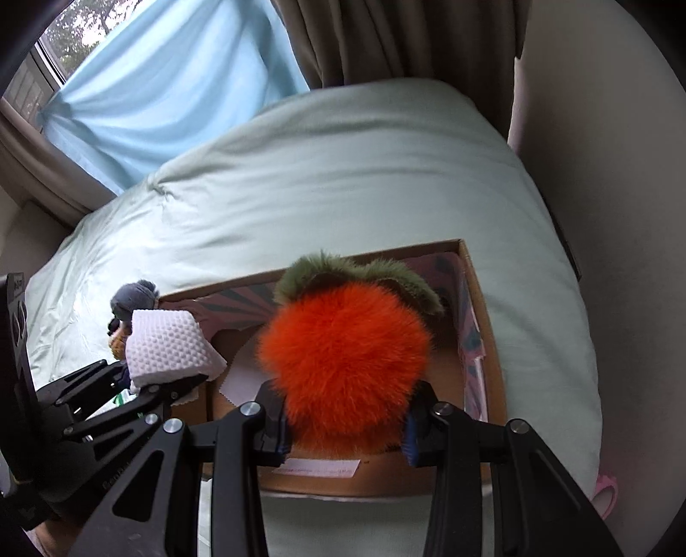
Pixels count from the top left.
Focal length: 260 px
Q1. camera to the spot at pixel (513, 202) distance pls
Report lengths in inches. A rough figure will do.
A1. 11 inches

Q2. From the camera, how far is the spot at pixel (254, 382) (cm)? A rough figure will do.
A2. 27 centimetres

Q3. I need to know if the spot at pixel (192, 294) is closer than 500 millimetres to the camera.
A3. yes

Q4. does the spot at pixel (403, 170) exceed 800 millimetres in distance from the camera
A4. no

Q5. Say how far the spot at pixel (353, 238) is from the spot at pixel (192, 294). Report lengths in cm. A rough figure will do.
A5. 20 centimetres

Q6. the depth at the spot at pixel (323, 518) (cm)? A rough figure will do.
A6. 20 centimetres

